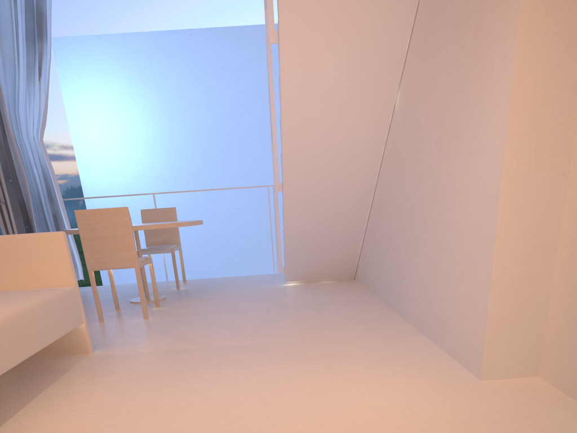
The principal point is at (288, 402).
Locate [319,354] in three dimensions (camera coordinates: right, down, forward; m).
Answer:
(0.08, -0.13, 1.26)

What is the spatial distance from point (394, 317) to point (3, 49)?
232 cm

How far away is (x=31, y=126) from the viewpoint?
2384 millimetres

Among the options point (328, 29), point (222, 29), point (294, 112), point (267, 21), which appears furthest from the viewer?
point (222, 29)

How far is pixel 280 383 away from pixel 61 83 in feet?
29.4

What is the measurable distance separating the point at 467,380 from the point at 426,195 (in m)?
0.57

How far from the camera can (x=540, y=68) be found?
2.58 feet

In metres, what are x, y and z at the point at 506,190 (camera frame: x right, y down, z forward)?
(0.40, -0.39, 0.86)

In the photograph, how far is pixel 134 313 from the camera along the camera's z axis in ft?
6.38

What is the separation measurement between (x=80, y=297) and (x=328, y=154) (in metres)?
0.99

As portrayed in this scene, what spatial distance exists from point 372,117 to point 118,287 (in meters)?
1.77

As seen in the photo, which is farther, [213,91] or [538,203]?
[213,91]

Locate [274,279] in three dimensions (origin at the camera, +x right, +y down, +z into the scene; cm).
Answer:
(-8, -69, 260)

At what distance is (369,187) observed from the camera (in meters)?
1.82

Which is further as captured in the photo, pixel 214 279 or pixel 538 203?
pixel 214 279

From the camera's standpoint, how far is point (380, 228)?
1.80 metres

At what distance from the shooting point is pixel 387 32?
1.27m

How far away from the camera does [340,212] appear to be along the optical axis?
1.94 m

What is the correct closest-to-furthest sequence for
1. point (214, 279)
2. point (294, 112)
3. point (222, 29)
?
1. point (294, 112)
2. point (214, 279)
3. point (222, 29)

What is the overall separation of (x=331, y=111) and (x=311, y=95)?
0.09m

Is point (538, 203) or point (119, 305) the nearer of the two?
point (538, 203)

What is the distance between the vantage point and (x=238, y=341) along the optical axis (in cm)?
143

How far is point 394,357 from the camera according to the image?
119 cm
